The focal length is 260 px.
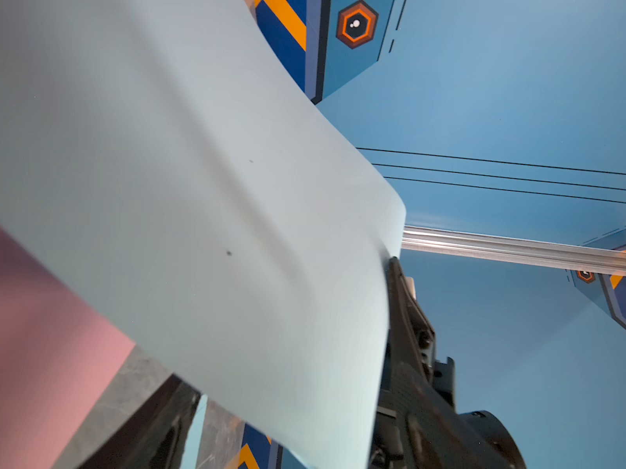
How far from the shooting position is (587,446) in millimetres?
573

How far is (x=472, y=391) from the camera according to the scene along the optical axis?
600 mm

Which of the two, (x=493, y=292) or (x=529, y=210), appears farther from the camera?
(x=493, y=292)

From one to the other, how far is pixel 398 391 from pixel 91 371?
0.125 metres

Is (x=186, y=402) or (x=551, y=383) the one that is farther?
(x=551, y=383)

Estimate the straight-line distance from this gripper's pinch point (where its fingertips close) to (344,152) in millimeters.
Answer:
160

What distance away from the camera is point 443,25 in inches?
11.32

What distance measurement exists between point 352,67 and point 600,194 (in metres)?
0.530

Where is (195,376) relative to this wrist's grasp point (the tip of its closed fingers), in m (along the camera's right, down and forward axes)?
(-0.034, -0.004, -0.008)

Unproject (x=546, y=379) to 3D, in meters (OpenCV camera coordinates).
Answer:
(0.507, 0.296, 0.615)

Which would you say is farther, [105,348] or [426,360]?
[426,360]

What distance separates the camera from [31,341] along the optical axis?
7.9 cm

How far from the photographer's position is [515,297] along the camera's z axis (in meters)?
0.682

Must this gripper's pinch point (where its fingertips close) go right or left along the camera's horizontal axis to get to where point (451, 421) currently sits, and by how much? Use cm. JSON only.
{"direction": "right", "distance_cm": 4.3}

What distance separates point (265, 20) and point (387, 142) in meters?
0.251

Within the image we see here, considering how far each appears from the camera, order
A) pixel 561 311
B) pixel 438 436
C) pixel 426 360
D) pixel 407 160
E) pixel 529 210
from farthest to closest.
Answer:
pixel 561 311
pixel 529 210
pixel 407 160
pixel 426 360
pixel 438 436

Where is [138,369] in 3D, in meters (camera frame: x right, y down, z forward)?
(-0.095, 0.069, 0.138)

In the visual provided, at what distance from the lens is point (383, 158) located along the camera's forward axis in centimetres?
48.4

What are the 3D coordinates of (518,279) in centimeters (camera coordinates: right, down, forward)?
(51.4, 10.6, 70.0)

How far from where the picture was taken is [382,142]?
0.450 metres

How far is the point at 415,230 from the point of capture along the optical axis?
695 mm

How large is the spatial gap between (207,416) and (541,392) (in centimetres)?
70.2

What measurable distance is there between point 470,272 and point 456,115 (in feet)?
1.462

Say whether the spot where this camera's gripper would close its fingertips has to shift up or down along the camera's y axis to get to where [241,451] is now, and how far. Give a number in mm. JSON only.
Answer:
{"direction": "down", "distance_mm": 365}

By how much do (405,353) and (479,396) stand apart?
580 millimetres

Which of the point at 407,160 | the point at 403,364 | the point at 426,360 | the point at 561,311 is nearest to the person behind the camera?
the point at 403,364

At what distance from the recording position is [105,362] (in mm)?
113
